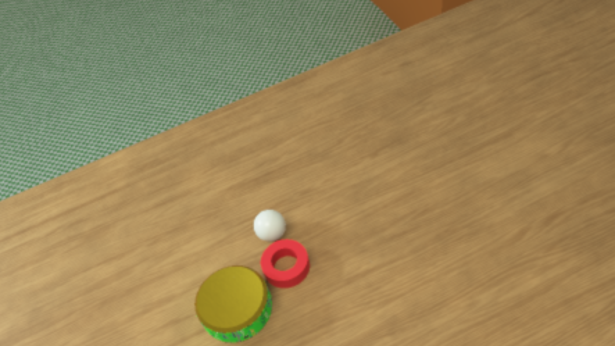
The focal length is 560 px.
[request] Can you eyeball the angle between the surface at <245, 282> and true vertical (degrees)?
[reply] 90°.
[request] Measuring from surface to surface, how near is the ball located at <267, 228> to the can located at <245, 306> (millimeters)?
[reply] 48 millimetres.
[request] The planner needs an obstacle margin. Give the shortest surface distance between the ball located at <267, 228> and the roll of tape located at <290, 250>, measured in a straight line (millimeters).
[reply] 6 millimetres.
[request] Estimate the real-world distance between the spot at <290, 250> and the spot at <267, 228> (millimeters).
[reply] 40 millimetres.
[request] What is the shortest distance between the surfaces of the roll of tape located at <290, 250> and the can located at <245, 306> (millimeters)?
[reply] 7 millimetres.
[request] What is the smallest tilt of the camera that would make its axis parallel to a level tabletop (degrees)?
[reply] 49°.
